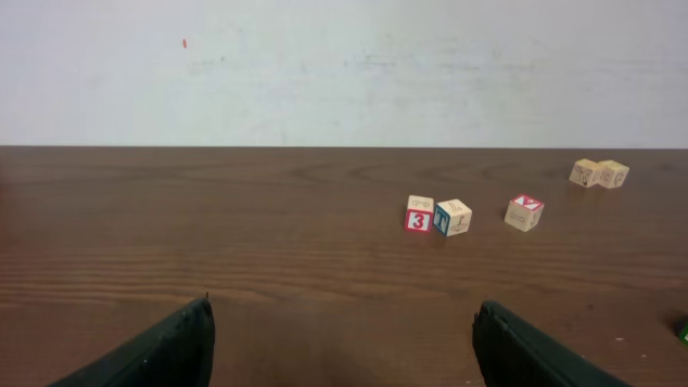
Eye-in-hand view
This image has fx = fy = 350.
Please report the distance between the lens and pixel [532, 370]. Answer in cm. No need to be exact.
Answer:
About 7 centimeters
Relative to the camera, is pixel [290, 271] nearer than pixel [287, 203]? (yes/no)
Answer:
Yes
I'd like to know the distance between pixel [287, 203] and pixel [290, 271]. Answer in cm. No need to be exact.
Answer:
About 12 centimeters
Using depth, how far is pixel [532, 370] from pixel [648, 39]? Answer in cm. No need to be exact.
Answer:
About 71 centimeters
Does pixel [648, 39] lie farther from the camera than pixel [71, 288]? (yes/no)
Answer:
Yes
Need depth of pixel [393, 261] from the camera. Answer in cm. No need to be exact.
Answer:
About 37 centimeters
